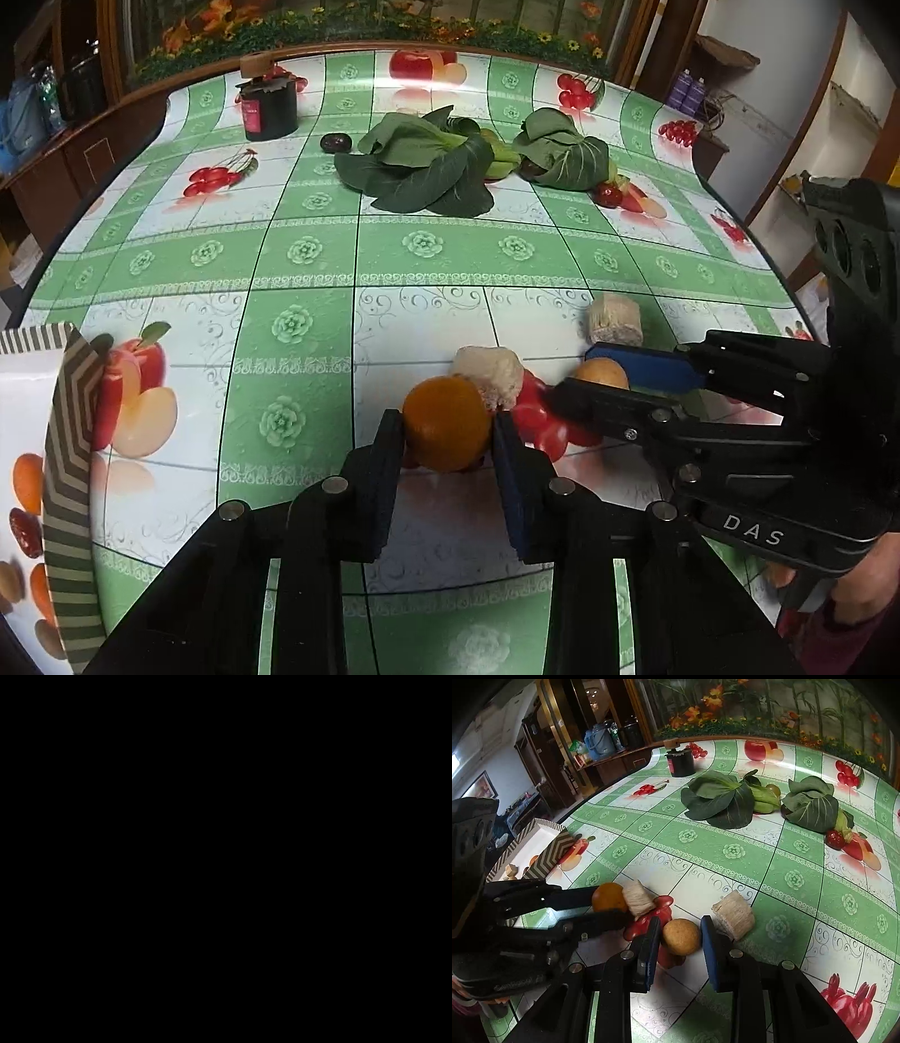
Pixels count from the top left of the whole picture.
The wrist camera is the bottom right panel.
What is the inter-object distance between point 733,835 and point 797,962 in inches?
5.71

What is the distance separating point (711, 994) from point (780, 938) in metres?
0.065

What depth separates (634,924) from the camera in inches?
5.59

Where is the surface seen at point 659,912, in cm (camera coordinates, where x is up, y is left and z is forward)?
(-3.0, 1.5, 14.5)

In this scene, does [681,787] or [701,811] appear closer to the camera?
[701,811]

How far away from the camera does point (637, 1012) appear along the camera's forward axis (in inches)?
3.80

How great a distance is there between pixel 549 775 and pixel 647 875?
3.859m

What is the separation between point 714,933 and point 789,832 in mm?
159

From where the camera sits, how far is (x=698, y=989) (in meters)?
0.101

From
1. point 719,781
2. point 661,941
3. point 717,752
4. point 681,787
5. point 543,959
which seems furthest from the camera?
point 717,752

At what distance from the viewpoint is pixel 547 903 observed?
4.54 inches

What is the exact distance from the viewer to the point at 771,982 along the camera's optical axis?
6.1 centimetres

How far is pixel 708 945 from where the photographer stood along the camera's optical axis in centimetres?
9.3

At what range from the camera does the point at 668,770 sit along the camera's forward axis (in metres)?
0.381

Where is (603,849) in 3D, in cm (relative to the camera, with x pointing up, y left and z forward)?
(4.0, 10.2, 22.3)

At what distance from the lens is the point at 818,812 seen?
141 mm

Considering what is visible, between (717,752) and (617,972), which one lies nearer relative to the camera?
(617,972)
